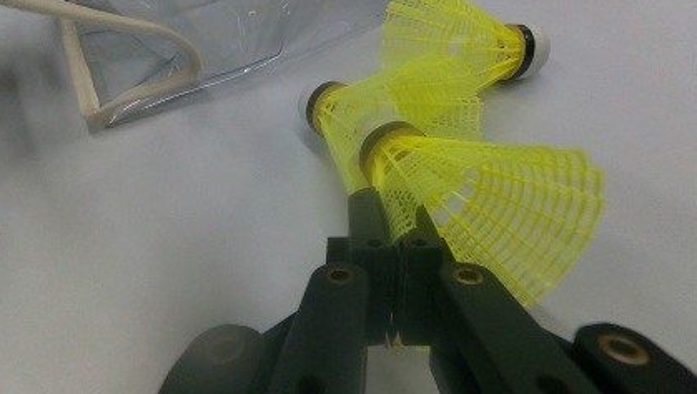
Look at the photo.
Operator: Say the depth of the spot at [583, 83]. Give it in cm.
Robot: Roughly 18.6 cm.
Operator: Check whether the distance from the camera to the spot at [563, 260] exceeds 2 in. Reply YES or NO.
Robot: YES.
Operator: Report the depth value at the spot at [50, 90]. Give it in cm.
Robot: Roughly 23.0 cm.
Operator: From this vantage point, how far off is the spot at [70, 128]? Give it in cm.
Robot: Roughly 20.5 cm.
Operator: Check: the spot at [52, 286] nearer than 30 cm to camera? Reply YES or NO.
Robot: YES.
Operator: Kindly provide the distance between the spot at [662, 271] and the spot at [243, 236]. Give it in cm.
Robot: Roughly 15.6 cm.
